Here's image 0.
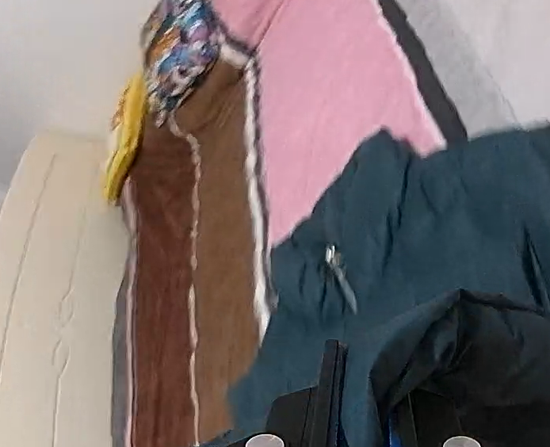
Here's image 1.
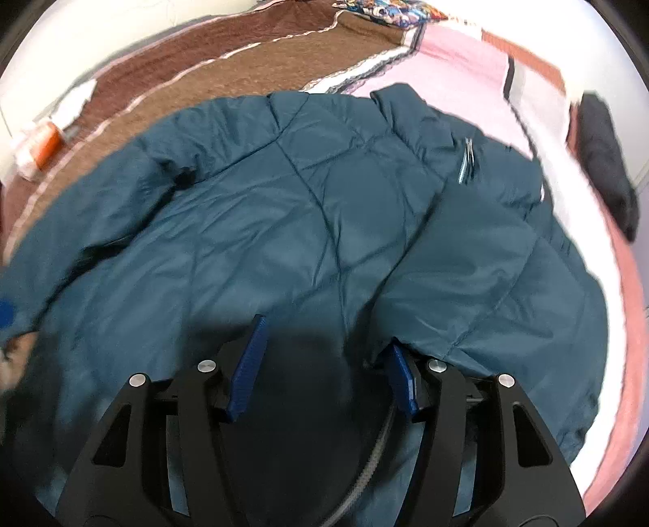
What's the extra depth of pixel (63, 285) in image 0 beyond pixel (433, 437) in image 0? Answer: 139 cm
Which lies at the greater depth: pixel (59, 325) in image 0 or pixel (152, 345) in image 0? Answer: Pixel (59, 325) in image 0
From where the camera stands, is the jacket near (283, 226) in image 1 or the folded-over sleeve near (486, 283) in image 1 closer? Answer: The folded-over sleeve
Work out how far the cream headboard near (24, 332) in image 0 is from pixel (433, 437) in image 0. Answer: 152 cm
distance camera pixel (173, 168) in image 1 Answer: 15 cm
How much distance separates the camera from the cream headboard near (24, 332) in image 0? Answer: 133 cm
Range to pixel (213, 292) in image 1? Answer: 12 cm
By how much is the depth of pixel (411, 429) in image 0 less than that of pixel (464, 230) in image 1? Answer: 5 cm
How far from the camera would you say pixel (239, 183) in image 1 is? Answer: 16 cm
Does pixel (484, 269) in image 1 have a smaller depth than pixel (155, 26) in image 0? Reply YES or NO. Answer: YES
